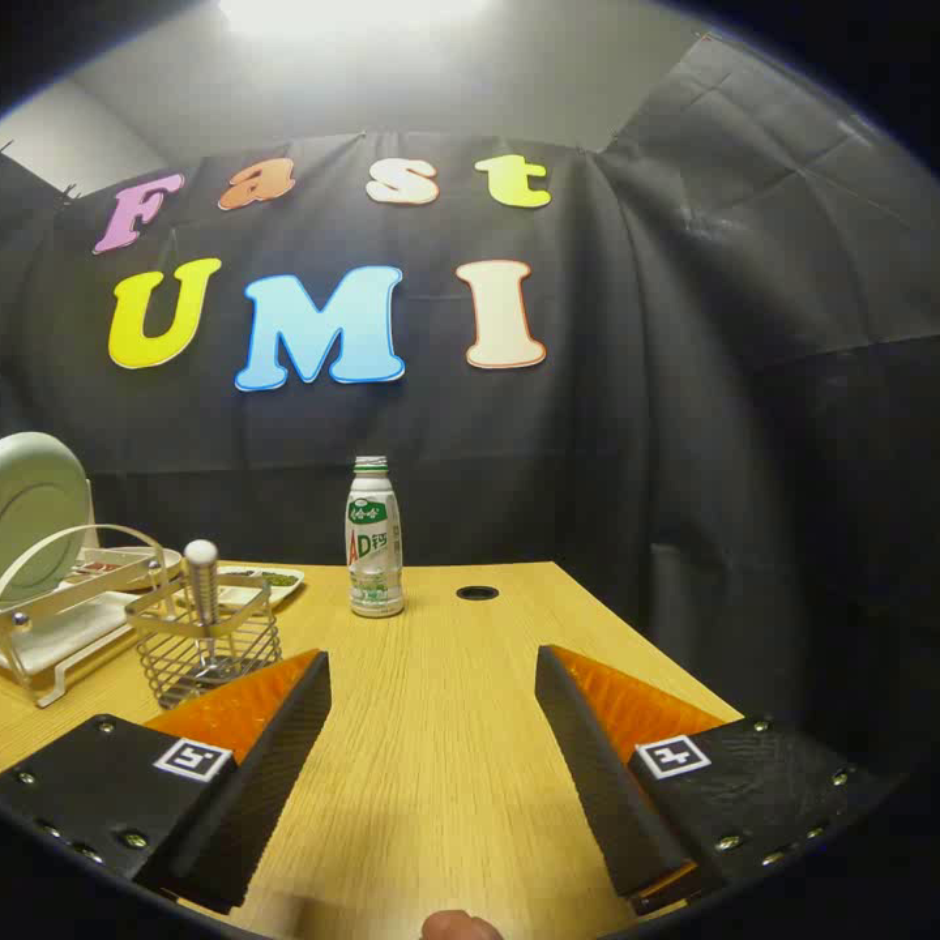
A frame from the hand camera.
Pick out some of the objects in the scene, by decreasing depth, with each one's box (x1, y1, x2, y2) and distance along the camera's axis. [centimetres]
colorful letter cutout: [474, 154, 551, 208], 81.8 cm
colorful letter cutout: [456, 260, 546, 369], 80.9 cm
colorful letter cutout: [366, 158, 439, 205], 79.2 cm
colorful letter cutout: [235, 266, 406, 392], 78.8 cm
colorful letter cutout: [107, 257, 222, 369], 73.1 cm
white green bottle: [345, 456, 403, 618], 44.1 cm

